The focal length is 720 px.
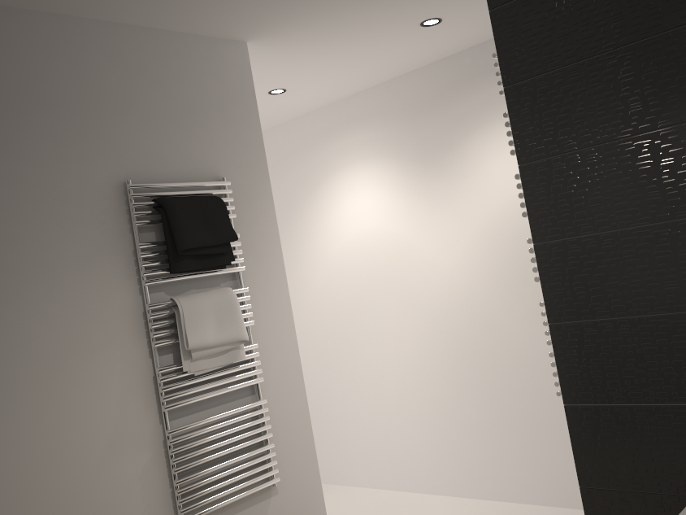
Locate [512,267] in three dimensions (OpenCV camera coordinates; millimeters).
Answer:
(922, 52, 3908)

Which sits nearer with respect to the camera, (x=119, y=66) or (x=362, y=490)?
(x=119, y=66)

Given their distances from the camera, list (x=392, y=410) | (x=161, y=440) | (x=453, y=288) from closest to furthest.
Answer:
(x=161, y=440), (x=453, y=288), (x=392, y=410)

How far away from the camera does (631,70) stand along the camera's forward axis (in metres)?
2.20

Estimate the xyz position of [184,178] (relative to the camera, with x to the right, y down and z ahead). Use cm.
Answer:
(-64, -32, 290)

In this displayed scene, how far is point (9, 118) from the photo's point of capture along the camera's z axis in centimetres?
243

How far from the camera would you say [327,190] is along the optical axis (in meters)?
4.80

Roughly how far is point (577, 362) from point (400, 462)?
7.92 feet

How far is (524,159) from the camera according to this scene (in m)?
2.48

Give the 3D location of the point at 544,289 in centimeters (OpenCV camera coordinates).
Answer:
(70, 11, 248)

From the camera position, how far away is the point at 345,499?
4.67 m

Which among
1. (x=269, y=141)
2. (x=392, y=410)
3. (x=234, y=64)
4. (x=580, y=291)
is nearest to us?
(x=580, y=291)

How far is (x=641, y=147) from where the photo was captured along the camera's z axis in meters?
2.20

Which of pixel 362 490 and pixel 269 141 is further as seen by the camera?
pixel 269 141

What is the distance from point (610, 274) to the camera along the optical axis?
232 cm

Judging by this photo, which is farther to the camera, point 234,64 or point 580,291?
point 234,64

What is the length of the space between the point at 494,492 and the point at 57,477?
8.47 ft

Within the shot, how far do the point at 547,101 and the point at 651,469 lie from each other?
4.06ft

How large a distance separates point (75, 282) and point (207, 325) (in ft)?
1.67

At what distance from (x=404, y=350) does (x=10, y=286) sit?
2.62 metres

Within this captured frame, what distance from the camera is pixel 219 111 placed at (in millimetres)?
3079

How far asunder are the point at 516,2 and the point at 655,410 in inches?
55.9

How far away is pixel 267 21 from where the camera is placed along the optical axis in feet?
9.95
